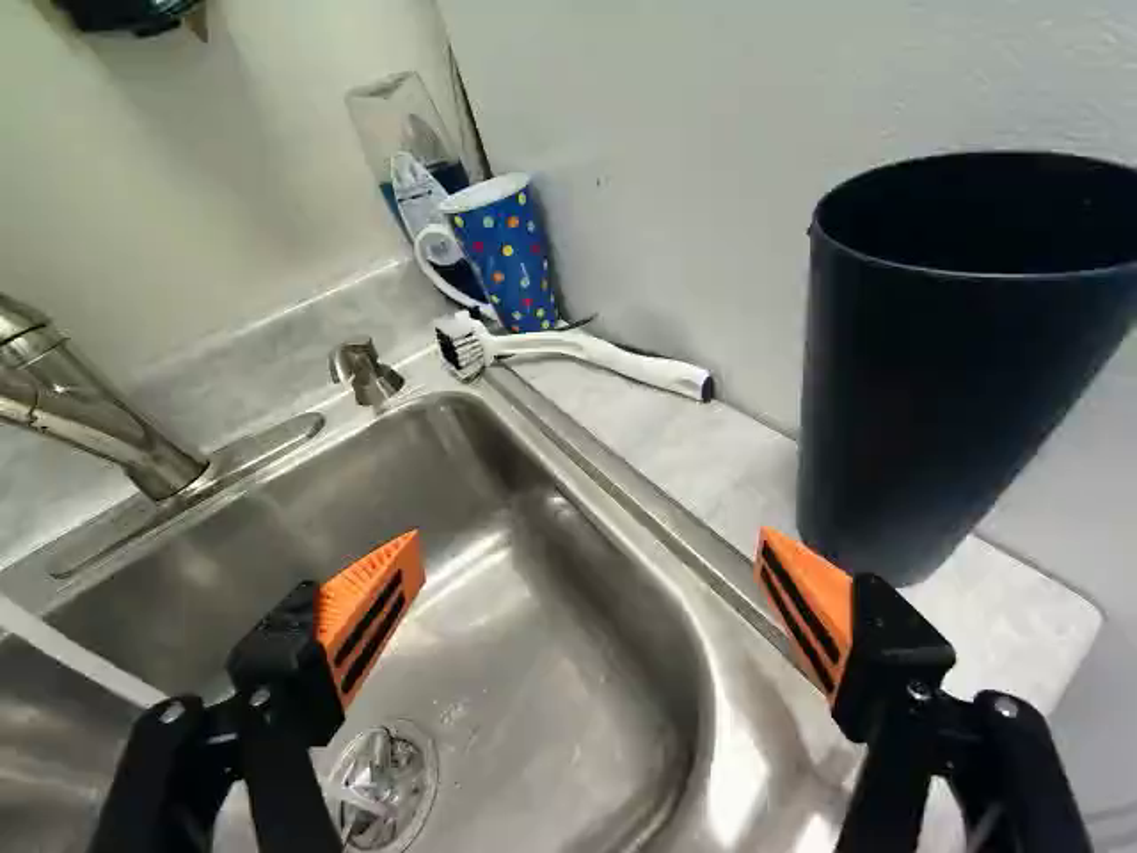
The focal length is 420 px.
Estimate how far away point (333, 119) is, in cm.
41.4
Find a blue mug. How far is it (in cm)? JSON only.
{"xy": [494, 226], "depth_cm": 37.6}
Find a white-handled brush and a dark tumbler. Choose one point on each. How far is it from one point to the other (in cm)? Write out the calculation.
White-handled brush: at (468, 345), depth: about 41.0 cm
Dark tumbler: at (972, 276), depth: about 9.6 cm
Offset in the image plane: about 21.0 cm
Depth offset = 41.0 - 9.6 = 31.4 cm
Straight-line distance = sqrt(offset in the image plane^2 + depth offset^2) = sqrt(21.0^2 + 31.4^2) = 37.8 cm
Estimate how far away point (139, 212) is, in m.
0.37
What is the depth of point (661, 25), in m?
0.21
